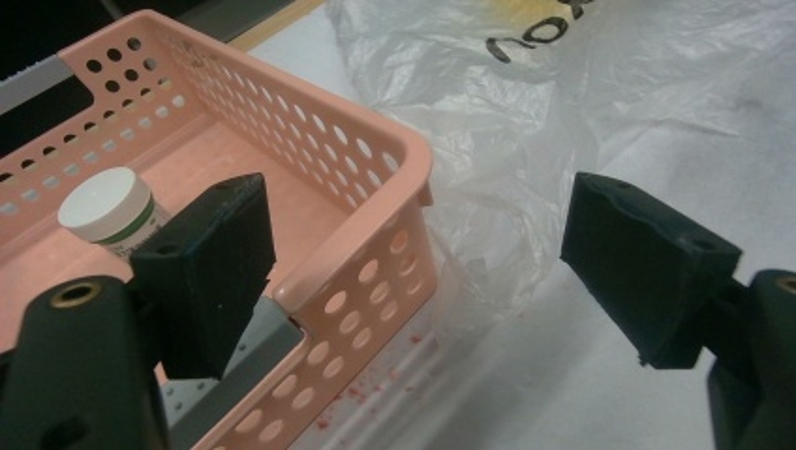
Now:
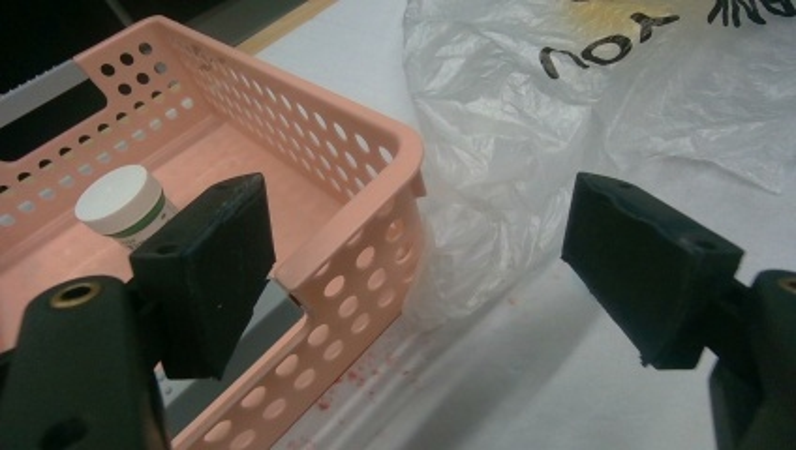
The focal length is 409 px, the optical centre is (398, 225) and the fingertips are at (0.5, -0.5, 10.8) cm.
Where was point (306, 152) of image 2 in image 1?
[303, 155]
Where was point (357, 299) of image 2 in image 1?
[359, 313]
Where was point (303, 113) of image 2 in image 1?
[300, 114]
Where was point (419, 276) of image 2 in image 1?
[423, 286]
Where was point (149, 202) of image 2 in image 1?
[137, 206]
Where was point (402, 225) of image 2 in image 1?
[407, 236]
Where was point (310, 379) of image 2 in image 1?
[309, 398]
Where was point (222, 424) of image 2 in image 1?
out of view
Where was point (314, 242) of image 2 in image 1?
[316, 258]
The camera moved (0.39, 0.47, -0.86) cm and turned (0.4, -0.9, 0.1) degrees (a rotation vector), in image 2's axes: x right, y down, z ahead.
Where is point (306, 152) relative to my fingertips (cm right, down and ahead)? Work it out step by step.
In image 1: (303, 155)
Lens distortion: small
Without the rotation = (303, 155) rotated by (-0.4, 0.9, -0.1) degrees = (310, 158)
Shift in y = 158 - 152 = 6 px, too small to triangulate
Depth by eye ≈ 22.8 cm
Right of the camera = (x - centre x) · depth / focal length = (306 - 398) · 22.8 / 409 = -5.1 cm
Down from the camera = (y - centre y) · depth / focal length = (152 - 225) · 22.8 / 409 = -4.1 cm
From the fingertips = (right, down, depth) - fingertips = (-5.1, -4.1, 22.8) - (0.5, -0.5, 10.8) = (-5.6, -3.6, 12.0) cm
If I closed now, would that point be between the fingertips? no
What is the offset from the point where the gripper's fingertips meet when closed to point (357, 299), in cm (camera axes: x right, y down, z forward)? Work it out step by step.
In image 1: (359, 313)
Lens distortion: small
Without the rotation = (359, 313) rotated by (-0.4, 0.9, -0.1) degrees = (366, 316)
Shift in y = 316 - 299 = 17 px
Pixels from centre = 316 - 225 = 91 px
Depth = (focal length · move down - pixels from centre · move ahead) / shift = (409 · 0.47 - 91 · (-0.86)) / 17 = (192.23 - (-78.26)) / 17 = 270.49 / 17 = 15.9 cm
Right of the camera = (x - centre x) · depth / focal length = (357 - 398) · 15.9 / 409 = -1.6 cm
Down from the camera = (y - centre y) · depth / focal length = (299 - 225) · 15.9 / 409 = 2.9 cm
From the fingertips = (right, down, depth) - fingertips = (-1.6, 2.9, 15.9) - (0.5, -0.5, 10.8) = (-2.1, 3.4, 5.1) cm
If I closed now, would that point be between the fingertips? no
